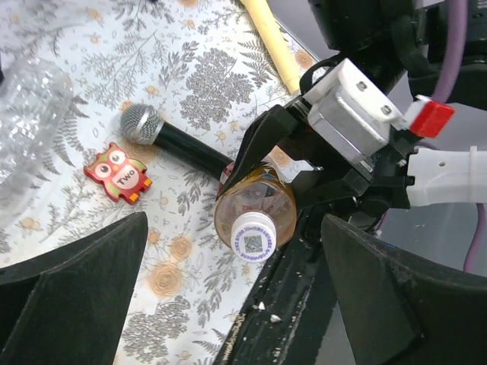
Q: If a robot told to pick up whichever of the bottle seen at (256, 214) or the microphone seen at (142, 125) is on the right grabbed the wrong one, which did it grab?
Options: the microphone | the bottle
A: the microphone
Q: To set a cup down right next to the owl block seen at (114, 170), which side of the image should it go on, right or left?
Options: right | left
A: left
Q: Which edge of the photo, right or left, is the owl block seen at (114, 170) nearer to?
Options: left | right
A: left
Q: If this photo were flipped upside down, would the cap seen at (254, 235) appear above the microphone?
Options: yes | no
A: yes
Q: If one person said the bottle seen at (256, 214) is left of the microphone and another said the microphone is left of the bottle seen at (256, 214), which claim would be right, the second claim or the first claim?
Options: the first claim | the second claim
A: the second claim
